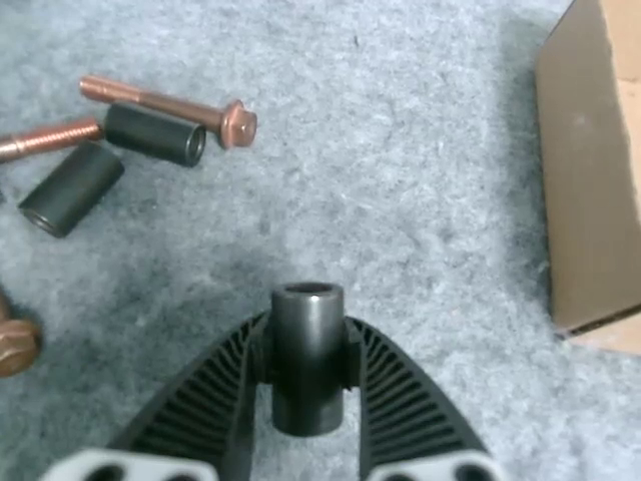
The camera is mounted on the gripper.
Prompt: Give the depth of the cardboard box at (x=591, y=200) relative to the camera.
Response: Approx. 16.0 cm.

Prompt: Does the black sleeve at (x=305, y=371) appear closer to the camera than the surface at (x=180, y=68) in this picture? (Y/N)
Response: Y.

Prompt: Checking: how far is the surface at (x=202, y=235) from my camera right now?
Response: Approx. 16.9 cm.

Prompt: The surface at (x=278, y=80) farther than the surface at (x=256, y=439) by?
Response: Approx. 6.5 cm.

Prompt: Find the distance between the surface at (x=612, y=127) and the camera.
Response: Approx. 15.5 cm.

Prompt: What is the distance between the camera and the surface at (x=490, y=125)?
Response: Approx. 21.3 cm.

